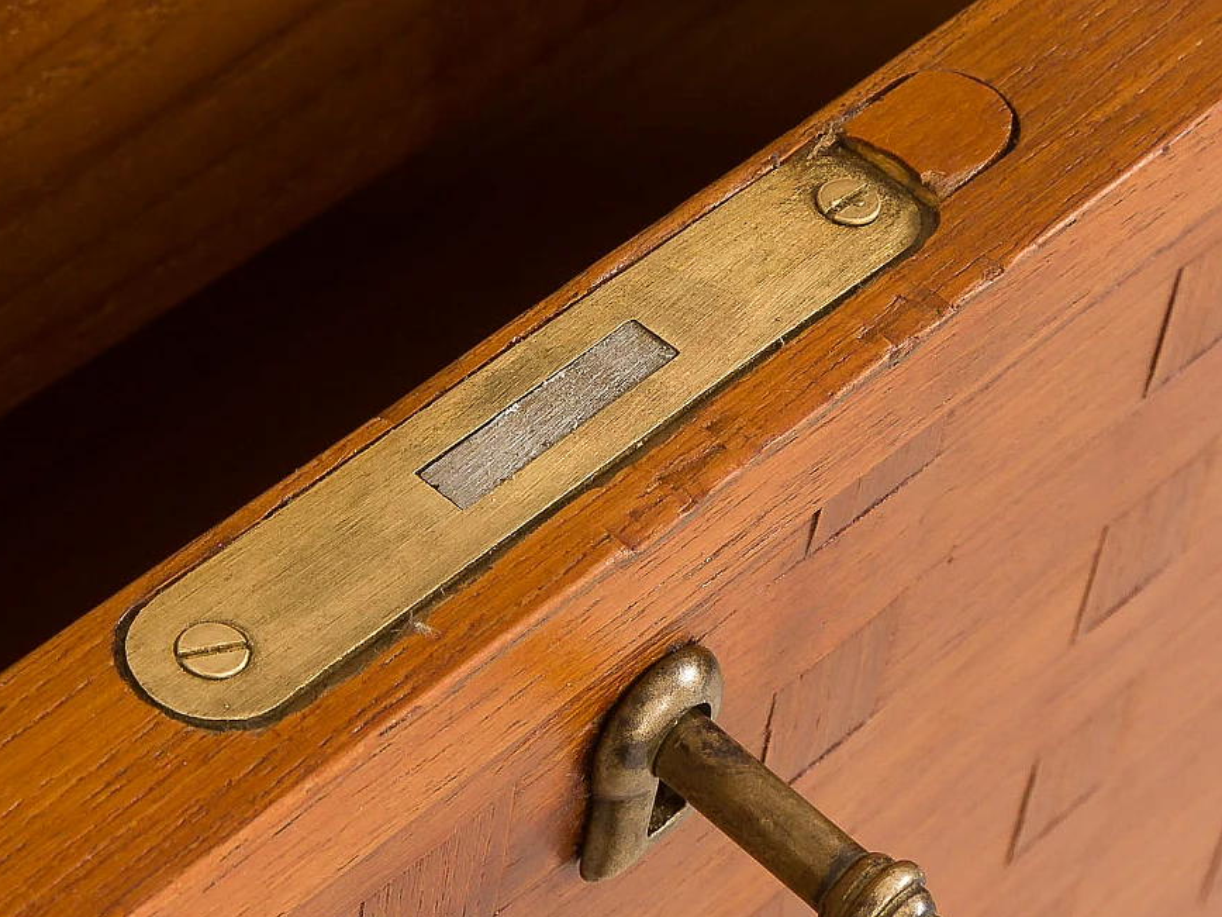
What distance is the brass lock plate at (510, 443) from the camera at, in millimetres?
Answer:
251 mm
